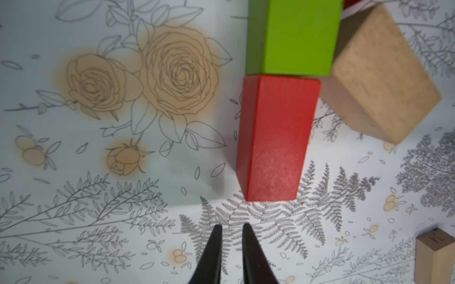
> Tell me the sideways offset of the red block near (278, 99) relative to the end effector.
About 0.8 in right.
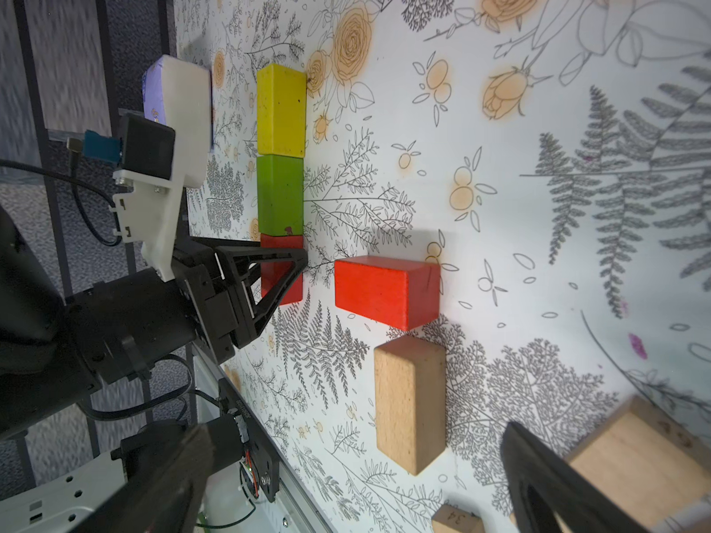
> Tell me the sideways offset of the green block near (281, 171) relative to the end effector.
About 2.3 in left.
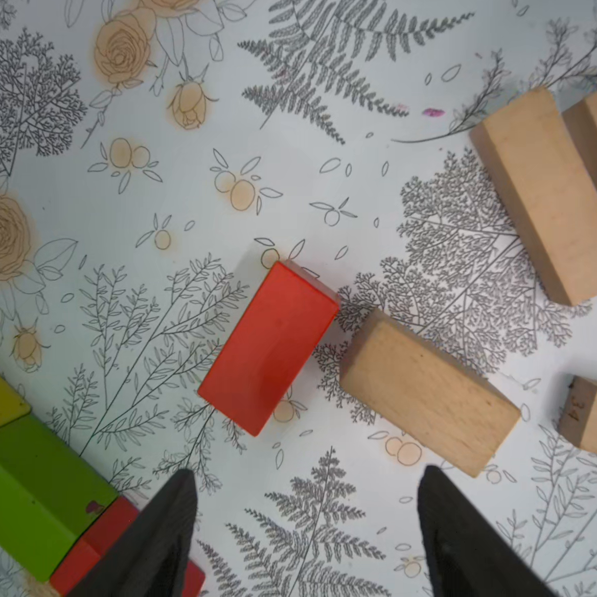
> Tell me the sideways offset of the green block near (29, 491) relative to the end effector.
About 4.6 in left.
